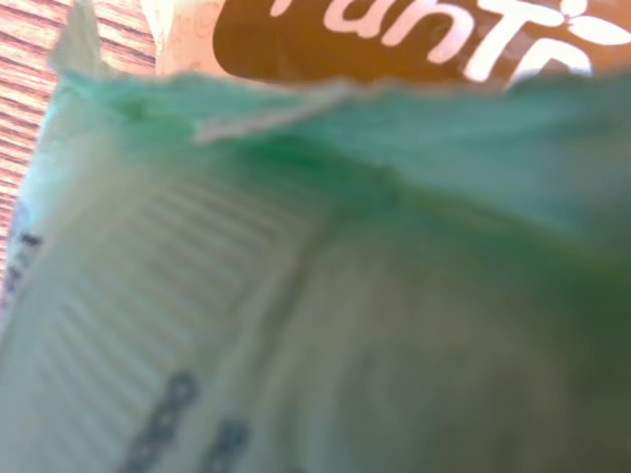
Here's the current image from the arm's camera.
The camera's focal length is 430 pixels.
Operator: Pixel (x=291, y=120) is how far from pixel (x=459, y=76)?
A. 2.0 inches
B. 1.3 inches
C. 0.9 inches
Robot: B
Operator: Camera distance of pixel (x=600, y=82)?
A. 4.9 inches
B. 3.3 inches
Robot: B
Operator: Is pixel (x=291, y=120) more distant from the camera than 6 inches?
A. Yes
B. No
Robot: B
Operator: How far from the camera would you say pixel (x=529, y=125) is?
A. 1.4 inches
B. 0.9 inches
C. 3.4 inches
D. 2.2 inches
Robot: C
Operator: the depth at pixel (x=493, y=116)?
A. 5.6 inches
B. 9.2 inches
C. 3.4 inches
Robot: C
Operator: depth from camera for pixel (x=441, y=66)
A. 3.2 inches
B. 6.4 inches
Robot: A
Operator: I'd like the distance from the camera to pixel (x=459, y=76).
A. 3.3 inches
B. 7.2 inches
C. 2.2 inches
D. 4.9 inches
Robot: A
